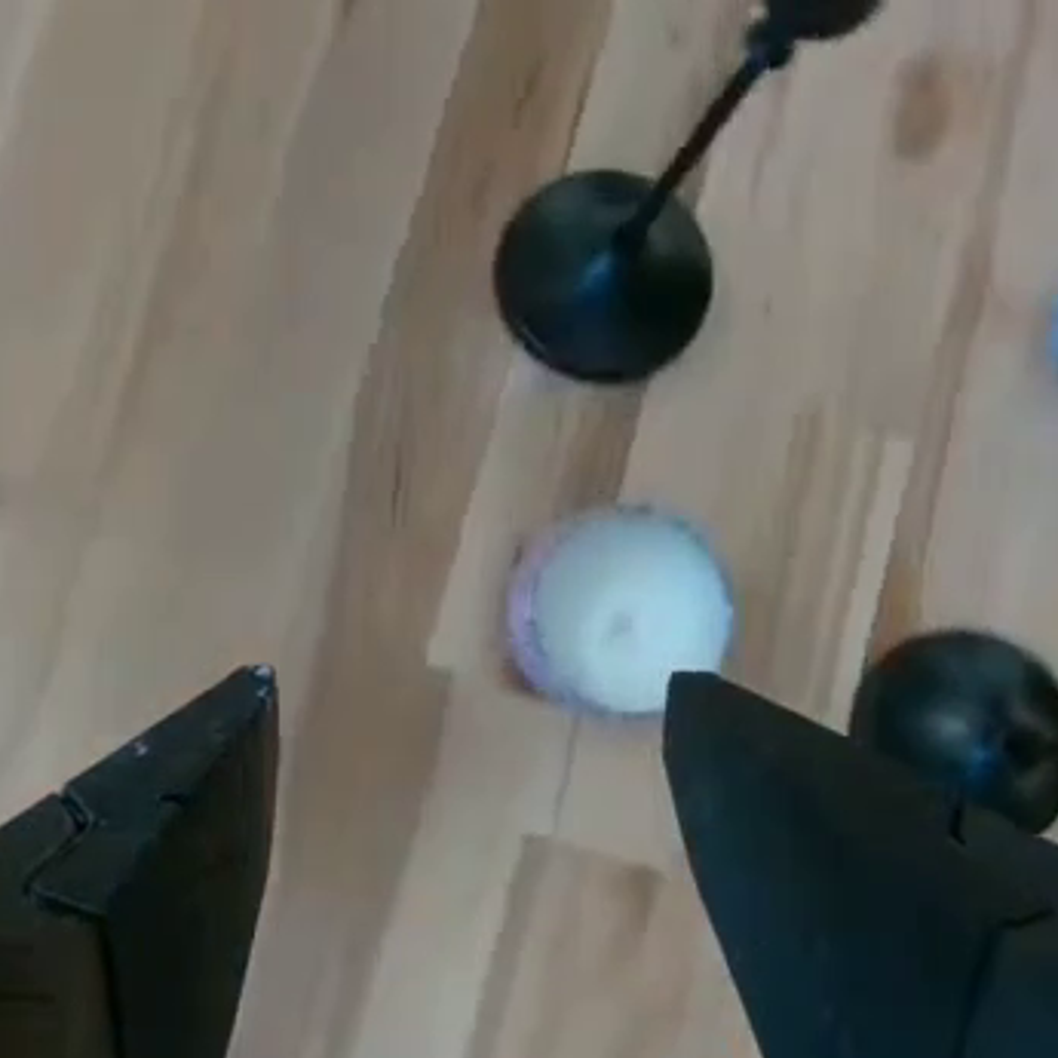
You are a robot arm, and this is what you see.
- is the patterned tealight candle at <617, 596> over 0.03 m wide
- yes
